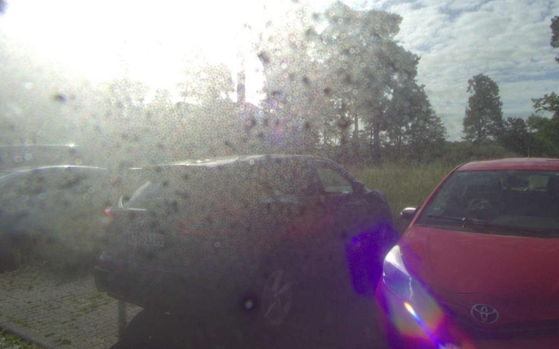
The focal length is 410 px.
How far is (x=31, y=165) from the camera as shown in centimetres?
875

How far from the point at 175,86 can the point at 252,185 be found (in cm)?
7133

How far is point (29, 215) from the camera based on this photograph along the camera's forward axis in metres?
8.10

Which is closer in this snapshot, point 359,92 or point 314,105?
point 359,92

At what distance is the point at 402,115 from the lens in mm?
45927

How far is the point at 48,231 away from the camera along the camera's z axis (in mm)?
7220

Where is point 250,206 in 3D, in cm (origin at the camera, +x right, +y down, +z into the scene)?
(-23, 26, 346)

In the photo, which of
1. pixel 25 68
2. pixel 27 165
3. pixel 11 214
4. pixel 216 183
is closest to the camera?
pixel 216 183

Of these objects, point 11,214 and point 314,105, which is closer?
point 11,214

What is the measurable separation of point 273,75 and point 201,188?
46.5m

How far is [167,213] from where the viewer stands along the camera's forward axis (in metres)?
3.39

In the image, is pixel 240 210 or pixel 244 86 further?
pixel 244 86

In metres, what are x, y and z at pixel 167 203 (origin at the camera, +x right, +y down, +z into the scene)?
(-0.91, 0.23, 3.43)

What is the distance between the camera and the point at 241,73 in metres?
20.1

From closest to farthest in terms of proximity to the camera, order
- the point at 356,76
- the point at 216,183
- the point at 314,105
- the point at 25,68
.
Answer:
the point at 216,183 → the point at 25,68 → the point at 356,76 → the point at 314,105

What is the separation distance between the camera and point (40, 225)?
8.26 metres

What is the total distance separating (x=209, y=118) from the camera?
209ft

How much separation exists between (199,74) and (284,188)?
226 feet

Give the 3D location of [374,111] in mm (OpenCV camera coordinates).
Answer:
(13345, -8442, 56092)

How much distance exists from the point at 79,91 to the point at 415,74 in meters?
53.8

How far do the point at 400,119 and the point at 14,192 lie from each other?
42801 millimetres

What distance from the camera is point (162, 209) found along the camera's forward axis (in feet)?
11.3

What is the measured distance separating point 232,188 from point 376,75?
4790 centimetres
